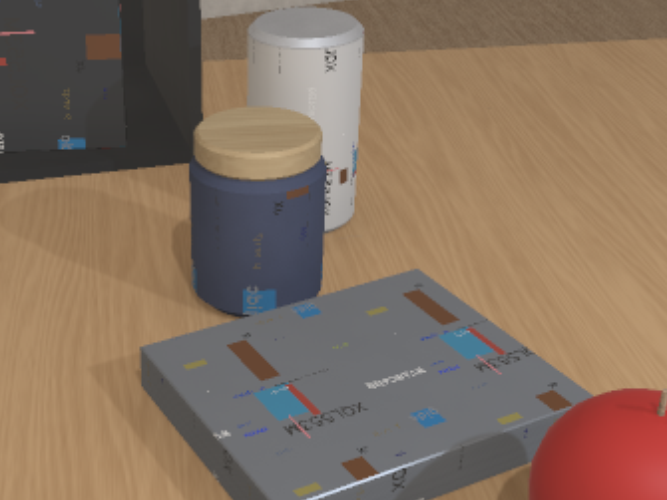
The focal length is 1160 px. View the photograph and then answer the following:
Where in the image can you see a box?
(355, 405)

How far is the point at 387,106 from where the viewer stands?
0.892m

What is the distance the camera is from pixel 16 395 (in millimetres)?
546

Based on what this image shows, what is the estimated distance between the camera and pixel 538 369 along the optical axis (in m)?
0.543

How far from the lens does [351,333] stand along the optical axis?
563 millimetres

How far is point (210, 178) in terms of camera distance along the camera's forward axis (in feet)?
1.918

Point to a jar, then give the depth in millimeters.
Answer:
(257, 210), 580 millimeters

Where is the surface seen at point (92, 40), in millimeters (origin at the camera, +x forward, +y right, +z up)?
(753, -157, 137)

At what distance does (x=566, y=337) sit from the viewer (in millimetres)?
614

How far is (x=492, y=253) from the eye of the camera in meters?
0.691

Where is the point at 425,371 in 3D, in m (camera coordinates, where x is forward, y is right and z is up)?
(0.537, 0.041, -0.056)

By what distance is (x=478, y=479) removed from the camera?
0.506m
